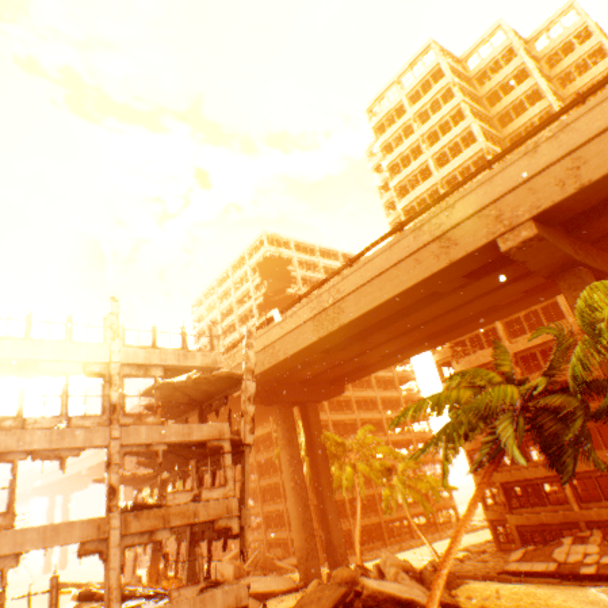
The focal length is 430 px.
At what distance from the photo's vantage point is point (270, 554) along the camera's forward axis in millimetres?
42305

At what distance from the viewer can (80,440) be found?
15051 millimetres

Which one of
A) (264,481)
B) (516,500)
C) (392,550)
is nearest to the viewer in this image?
(516,500)

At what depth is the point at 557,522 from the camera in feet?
109

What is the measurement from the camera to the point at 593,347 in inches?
476

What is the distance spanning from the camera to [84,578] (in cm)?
7123

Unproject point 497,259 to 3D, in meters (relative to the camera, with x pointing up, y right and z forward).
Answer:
(2.39, 10.02, 23.89)

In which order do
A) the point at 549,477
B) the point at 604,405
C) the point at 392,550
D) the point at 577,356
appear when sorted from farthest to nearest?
the point at 392,550 → the point at 549,477 → the point at 604,405 → the point at 577,356

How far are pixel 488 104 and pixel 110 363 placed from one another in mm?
46240

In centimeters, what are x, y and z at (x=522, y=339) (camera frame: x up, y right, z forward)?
(-274, 1706, 3649)

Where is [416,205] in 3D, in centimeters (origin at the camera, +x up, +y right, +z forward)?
(1027, 1134, 4590)

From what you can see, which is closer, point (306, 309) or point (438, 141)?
point (306, 309)

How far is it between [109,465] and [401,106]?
1904 inches

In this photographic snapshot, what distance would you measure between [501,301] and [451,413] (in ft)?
60.5

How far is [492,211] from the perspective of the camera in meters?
20.4

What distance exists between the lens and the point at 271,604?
25657 mm

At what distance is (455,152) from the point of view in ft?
149

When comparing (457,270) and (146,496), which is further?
(146,496)

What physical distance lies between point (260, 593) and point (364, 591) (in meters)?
13.8

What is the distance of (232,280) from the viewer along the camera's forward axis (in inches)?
2690

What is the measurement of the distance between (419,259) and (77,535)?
19.1 m

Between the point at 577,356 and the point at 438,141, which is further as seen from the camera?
the point at 438,141

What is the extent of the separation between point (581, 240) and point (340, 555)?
2789cm
